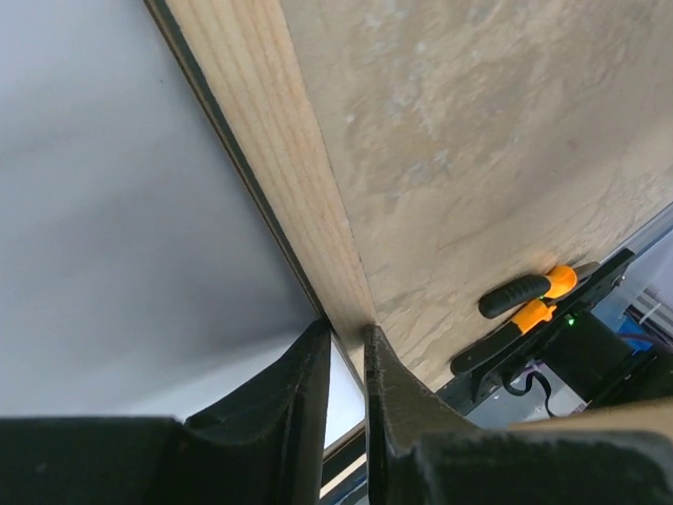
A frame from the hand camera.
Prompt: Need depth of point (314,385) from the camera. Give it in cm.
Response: 10.2 centimeters.

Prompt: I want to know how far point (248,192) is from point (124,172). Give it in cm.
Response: About 2.8 centimeters.

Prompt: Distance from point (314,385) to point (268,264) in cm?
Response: approx 4.1 centimeters

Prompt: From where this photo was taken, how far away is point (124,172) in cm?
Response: The camera is 8.9 centimeters from point (124,172).

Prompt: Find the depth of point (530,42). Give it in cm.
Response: 13.2 centimeters from the camera.

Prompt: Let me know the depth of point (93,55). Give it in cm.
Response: Around 7.4 centimeters.

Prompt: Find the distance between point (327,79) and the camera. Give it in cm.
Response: Roughly 10.1 centimeters.

